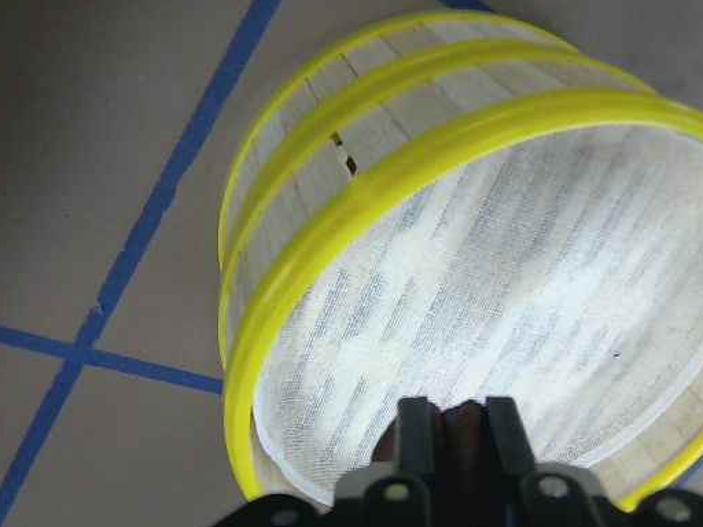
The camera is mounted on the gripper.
* **end effector to the yellow-rimmed steamer basket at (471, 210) axial:** 0.080 metres
* **the yellow-rimmed steamer basket sideways correction:** 0.012 metres right
* **Tool tip up/down in camera frame to the yellow-rimmed steamer basket:** up
